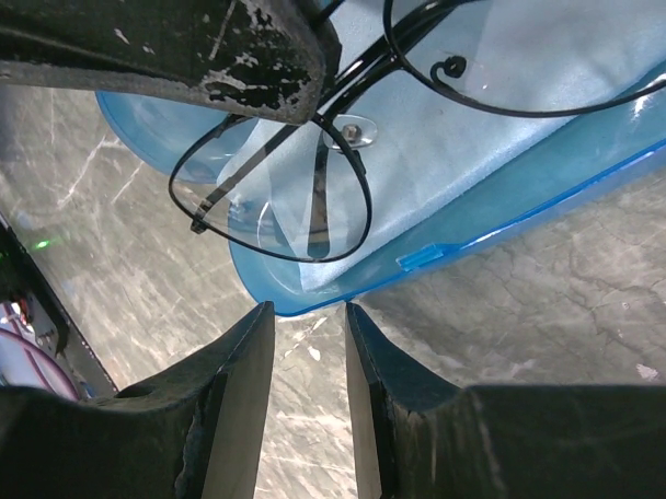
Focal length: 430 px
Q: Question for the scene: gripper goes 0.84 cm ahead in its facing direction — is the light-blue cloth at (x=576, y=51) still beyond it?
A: Yep.
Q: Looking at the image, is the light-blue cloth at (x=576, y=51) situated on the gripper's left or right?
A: Right.
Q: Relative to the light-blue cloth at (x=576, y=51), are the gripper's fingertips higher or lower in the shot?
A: Lower.
